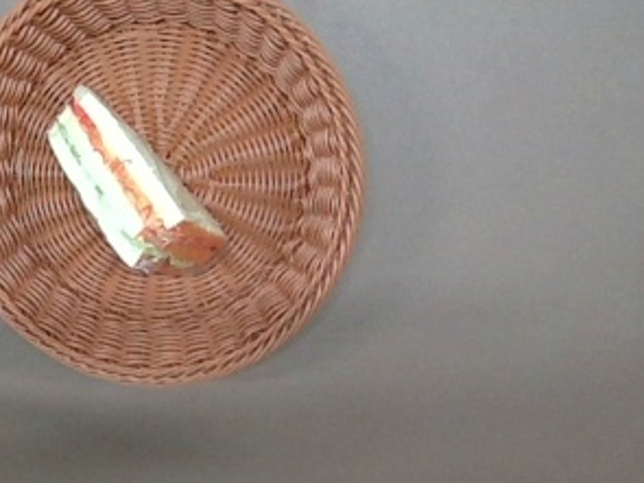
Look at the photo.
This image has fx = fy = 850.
The distance between the lens and the surface at column 363, row 81 is 0.642 m.
The distance from the camera to the surface at column 73, row 446 is 0.665 m.
From where the picture was taken, the surface at column 407, row 151 is about 0.653 m away.
The z-distance from the camera to the surface at column 343, row 363 is 0.674 m.
The distance from the camera to the surface at column 363, row 481 comes out to 0.692 m.
The scene depth at the surface at column 365, row 394 is 0.680 m.
